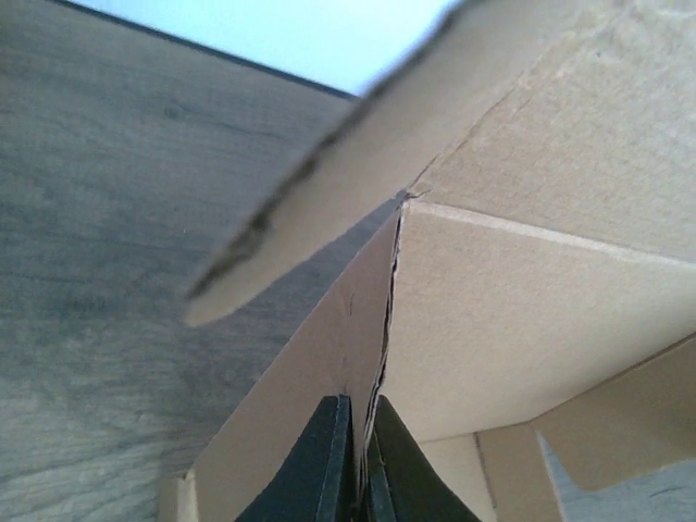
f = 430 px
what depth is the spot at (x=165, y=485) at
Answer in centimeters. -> Its depth is about 24.4 cm.
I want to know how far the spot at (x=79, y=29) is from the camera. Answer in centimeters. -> It's about 36.9 cm away.
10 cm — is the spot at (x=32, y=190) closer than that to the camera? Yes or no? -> no
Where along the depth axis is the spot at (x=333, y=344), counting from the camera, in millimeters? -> Maybe 108 mm.
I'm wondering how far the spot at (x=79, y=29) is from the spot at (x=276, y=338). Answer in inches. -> Straight line: 12.6 in.
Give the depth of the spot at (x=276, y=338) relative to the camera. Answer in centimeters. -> I'd say 32.7 cm.
